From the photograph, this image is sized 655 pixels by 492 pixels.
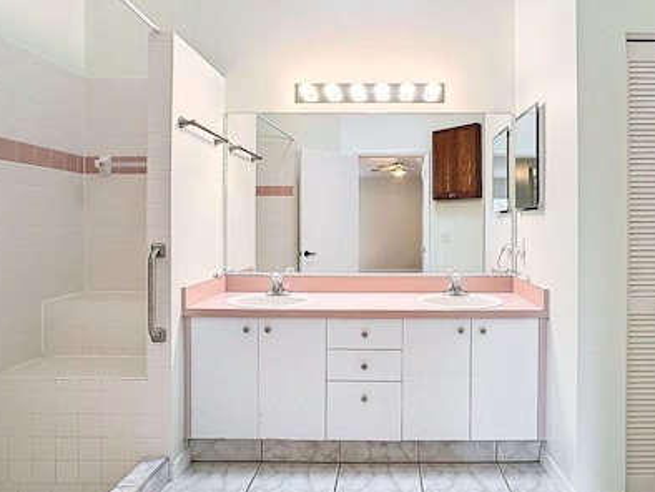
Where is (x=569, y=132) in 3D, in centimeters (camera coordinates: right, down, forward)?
(99, -47, 228)

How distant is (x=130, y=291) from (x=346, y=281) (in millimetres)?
1212

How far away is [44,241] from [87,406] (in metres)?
0.93

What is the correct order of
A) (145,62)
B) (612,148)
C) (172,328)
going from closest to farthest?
1. (612,148)
2. (172,328)
3. (145,62)

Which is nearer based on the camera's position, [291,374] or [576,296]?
[576,296]

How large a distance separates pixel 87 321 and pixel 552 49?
2641mm

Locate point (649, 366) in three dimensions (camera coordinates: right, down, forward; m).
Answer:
(1.30, 0.49, 2.26)

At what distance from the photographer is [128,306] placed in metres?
3.15

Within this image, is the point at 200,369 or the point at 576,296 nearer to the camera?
the point at 576,296

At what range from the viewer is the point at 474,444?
2783mm

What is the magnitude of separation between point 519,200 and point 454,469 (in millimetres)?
1382

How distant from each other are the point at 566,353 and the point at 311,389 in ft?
3.85

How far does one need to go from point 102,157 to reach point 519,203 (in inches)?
91.6

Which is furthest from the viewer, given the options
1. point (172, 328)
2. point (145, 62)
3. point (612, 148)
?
point (145, 62)

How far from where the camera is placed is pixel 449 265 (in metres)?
3.21

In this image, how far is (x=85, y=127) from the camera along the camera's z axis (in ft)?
11.2

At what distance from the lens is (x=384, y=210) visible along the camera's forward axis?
10.6ft

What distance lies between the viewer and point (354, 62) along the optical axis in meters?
3.32

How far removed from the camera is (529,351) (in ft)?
8.74

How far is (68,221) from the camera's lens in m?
3.30

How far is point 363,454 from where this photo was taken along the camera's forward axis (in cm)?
285

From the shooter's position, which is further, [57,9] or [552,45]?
[57,9]

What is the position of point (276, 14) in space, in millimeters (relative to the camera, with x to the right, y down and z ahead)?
(-281, -1327, 3326)
